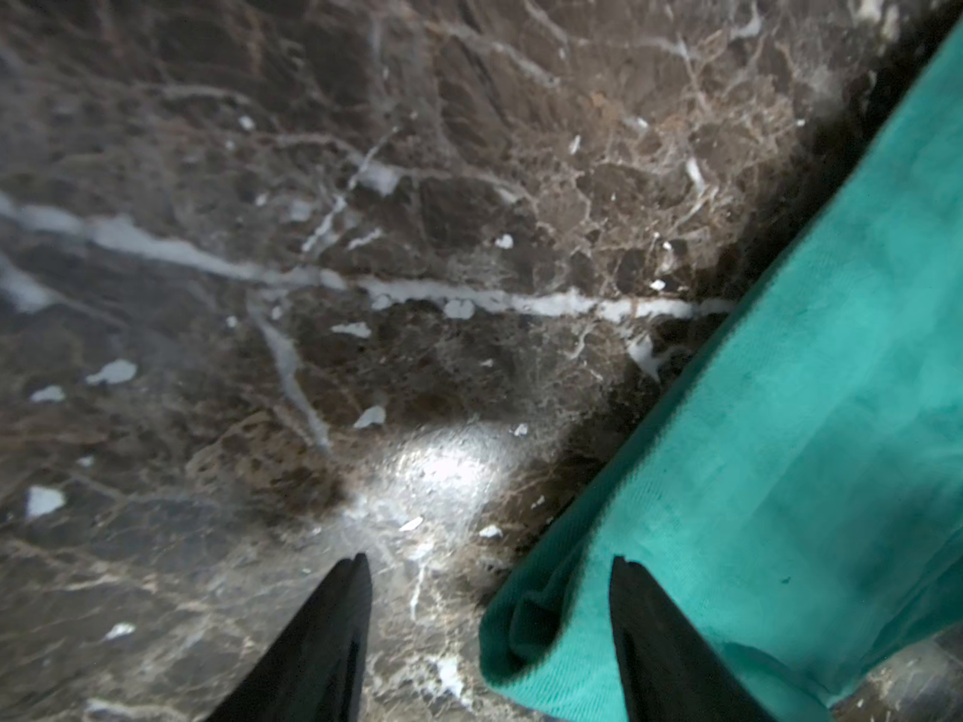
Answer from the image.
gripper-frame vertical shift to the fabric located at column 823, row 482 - 28 millimeters down.
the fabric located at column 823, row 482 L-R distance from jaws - 128 millimeters right.
